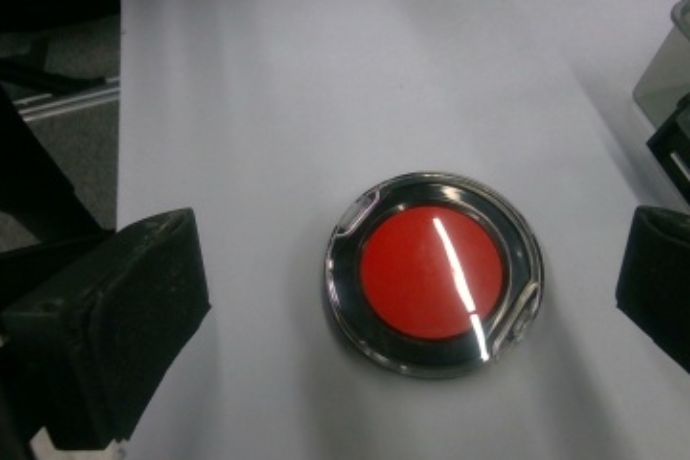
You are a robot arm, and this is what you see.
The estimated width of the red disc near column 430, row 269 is 40 millimeters.
